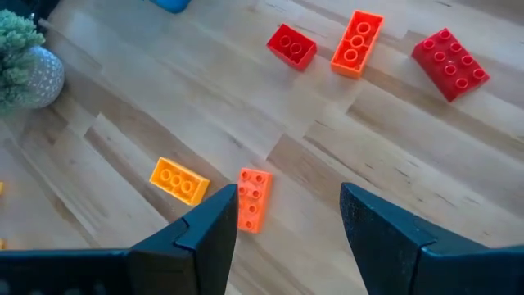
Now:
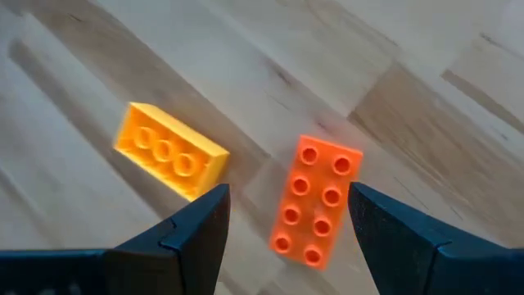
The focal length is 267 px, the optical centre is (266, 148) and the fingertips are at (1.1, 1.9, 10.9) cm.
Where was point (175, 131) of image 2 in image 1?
[183, 170]
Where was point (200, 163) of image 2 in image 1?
[194, 185]
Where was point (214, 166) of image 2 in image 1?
[201, 186]
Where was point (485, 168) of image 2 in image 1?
[325, 176]
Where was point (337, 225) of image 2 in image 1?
[259, 207]
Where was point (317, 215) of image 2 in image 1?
[250, 203]
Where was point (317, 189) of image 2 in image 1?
[249, 191]
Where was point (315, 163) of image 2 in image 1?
[247, 179]
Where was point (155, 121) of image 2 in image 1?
[172, 166]
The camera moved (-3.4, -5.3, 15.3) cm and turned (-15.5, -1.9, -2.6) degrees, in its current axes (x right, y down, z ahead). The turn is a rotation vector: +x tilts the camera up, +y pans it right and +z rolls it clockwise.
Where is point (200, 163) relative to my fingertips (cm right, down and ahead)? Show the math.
Same point in image 1: (194, 185)
Lens distortion: small
Corrected for the turn = (194, 185) rotated by (15.5, 1.9, 2.6) degrees = (203, 109)
Shift in y = 109 − 163 = -54 px
Pixels from centre = 109 − 148 = -39 px
Depth = (focal length × move down − pixels from centre × move ahead) / shift = (267 × (-5.3) − (-39) × 15.3) / (-54) = (-1415.1 − (-596.7)) / (-54) = -818.4 / (-54) = 15.2 cm
Right of the camera = (x − centre x) × depth / focal length = (200 − 266) × 15.2 / 267 = -3.8 cm
Down from the camera = (y − centre y) × depth / focal length = (163 − 148) × 15.2 / 267 = 0.9 cm
From the fingertips = (right, down, depth) − fingertips = (-3.8, 0.9, 15.2) − (1.1, 1.9, 10.9) = (-4.9, -1.0, 4.3) cm
Would the fingertips close on that exact spot? no
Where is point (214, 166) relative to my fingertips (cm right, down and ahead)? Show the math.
Same point in image 1: (201, 186)
Lens distortion: small
Corrected for the turn = (201, 186) rotated by (15.5, 1.9, 2.6) degrees = (210, 111)
Shift in y = 111 − 166 = -55 px
Pixels from centre = 111 − 148 = -37 px
Depth = (focal length × move down − pixels from centre × move ahead) / shift = (267 × (-5.3) − (-37) × 15.3) / (-55) = (-1415.1 − (-566.1)) / (-55) = -849 / (-55) = 15.4 cm
Right of the camera = (x − centre x) × depth / focal length = (214 − 266) × 15.4 / 267 = -3.0 cm
Down from the camera = (y − centre y) × depth / focal length = (166 − 148) × 15.4 / 267 = 1.0 cm
From the fingertips = (right, down, depth) − fingertips = (-3.0, 1.0, 15.4) − (1.1, 1.9, 10.9) = (-4.1, -0.9, 4.5) cm
Would the fingertips close on that exact spot? no
